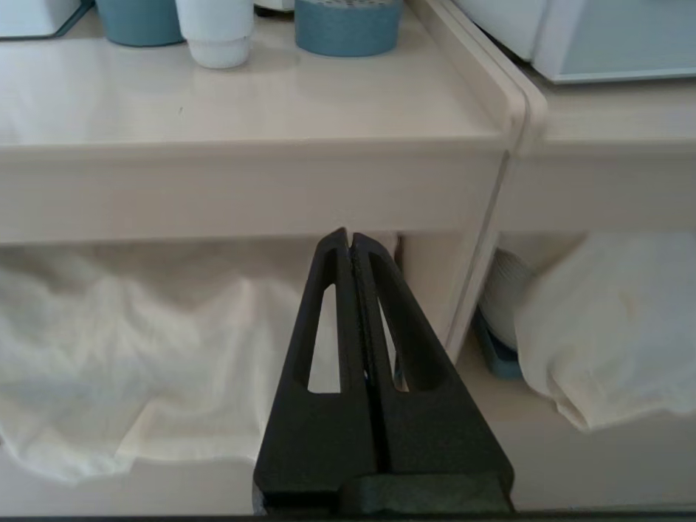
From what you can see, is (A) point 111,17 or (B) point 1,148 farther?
(A) point 111,17

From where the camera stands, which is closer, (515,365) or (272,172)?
(272,172)

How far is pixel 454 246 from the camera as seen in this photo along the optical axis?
510 mm

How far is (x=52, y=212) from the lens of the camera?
394 mm

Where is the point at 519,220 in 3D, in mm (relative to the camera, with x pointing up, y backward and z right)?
(39, -469, 162)

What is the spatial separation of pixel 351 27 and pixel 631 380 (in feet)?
2.184

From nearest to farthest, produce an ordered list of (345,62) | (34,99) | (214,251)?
(34,99), (345,62), (214,251)

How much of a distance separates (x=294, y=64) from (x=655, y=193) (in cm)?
36.5

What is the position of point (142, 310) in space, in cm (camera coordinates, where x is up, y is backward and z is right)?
(-6.7, -63.3, -28.1)

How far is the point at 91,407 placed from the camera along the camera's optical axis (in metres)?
0.690

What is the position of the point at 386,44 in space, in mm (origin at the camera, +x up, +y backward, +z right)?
(233, -523, 40)

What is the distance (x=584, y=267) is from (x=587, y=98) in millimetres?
270

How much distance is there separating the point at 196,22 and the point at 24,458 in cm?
64.3

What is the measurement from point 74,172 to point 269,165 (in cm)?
15.8

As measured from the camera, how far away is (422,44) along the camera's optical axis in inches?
21.61

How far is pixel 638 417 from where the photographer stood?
78.3 centimetres

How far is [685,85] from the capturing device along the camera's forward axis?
0.498 m

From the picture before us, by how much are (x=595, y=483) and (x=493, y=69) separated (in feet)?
2.801

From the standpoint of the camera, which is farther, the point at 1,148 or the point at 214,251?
the point at 214,251

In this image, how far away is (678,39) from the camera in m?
0.455

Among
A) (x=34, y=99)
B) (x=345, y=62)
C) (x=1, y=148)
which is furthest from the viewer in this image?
(x=345, y=62)

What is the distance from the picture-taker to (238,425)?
2.263 ft

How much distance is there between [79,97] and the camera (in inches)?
16.37
